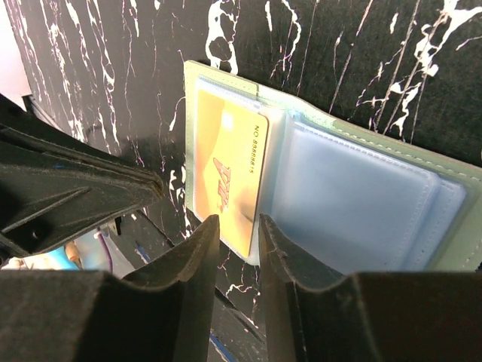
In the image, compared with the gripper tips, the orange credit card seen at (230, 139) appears higher.
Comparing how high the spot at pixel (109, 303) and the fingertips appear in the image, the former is lower.
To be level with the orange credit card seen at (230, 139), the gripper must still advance 1.3 inches.
